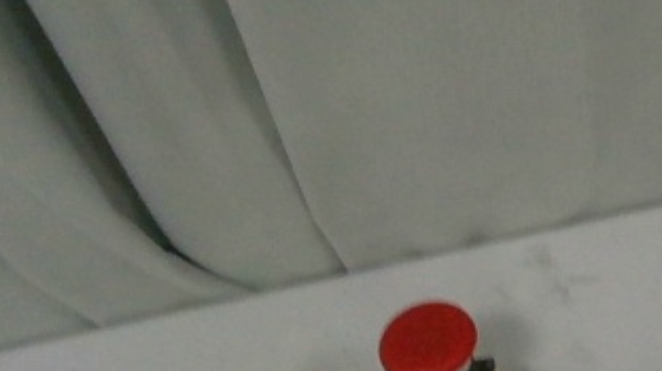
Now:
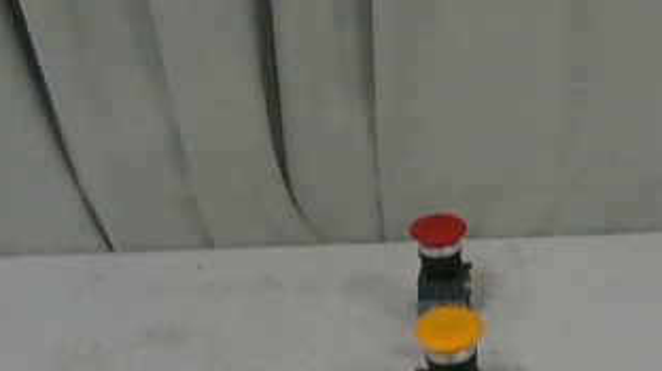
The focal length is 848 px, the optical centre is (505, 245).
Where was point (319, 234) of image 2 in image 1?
[242, 285]
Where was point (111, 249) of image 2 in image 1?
out of view
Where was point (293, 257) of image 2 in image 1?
[213, 331]
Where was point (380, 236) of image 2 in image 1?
[337, 267]
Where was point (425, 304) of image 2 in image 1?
out of view
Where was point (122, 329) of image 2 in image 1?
out of view
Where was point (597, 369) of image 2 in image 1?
out of view
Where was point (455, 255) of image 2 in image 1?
out of view
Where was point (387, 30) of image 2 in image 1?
out of view
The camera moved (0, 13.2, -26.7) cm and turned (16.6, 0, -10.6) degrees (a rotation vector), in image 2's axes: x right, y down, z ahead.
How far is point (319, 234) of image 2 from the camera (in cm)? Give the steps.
In image 1: (242, 285)
Lens distortion: small
With the camera's turn undone = (242, 285) rotated by (-16.6, 0, 10.6) degrees = (203, 487)
Disparity in y = 487 - 234 = 253 px
Pixels from centre = 487 - 245 = 242 px
Depth = (focal length * move down - pixels from centre * move ahead) / disparity = (848 * 13.2 - 242 * (-26.7)) / 253 = (11193.6 - (-6461.4)) / 253 = 17655 / 253 = 69.8 cm
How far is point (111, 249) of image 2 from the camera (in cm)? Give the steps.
In image 1: out of view, so can't triangulate
Estimated depth ≈ 70.0 cm
